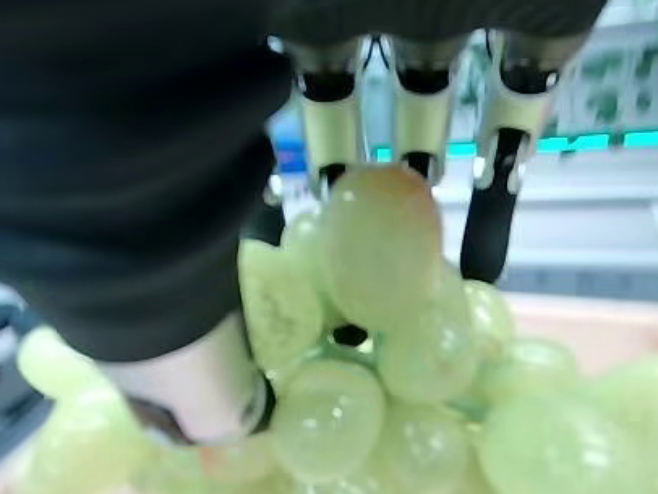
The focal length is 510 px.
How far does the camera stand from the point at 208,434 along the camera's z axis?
0.083 metres

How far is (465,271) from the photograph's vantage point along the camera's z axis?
0.162 meters

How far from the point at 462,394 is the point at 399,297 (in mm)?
26

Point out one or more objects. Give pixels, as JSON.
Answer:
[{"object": "grapes", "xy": [401, 439]}]

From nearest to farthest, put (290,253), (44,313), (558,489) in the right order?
(44,313) → (558,489) → (290,253)

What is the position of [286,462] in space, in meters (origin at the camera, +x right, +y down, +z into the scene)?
(-0.009, 0.044, 0.100)

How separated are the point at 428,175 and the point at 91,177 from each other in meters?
0.116

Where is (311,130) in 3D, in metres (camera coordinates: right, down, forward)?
(-0.004, -0.030, 0.141)

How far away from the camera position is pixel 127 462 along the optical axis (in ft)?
0.387

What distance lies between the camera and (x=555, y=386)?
0.105 metres

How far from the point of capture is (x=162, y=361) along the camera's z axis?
70 millimetres

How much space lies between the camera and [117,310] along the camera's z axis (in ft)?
0.204

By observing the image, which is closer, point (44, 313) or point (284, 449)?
point (44, 313)

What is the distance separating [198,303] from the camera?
0.221ft

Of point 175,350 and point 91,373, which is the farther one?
point 91,373

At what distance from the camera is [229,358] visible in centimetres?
7.8

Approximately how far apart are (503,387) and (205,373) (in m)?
0.066
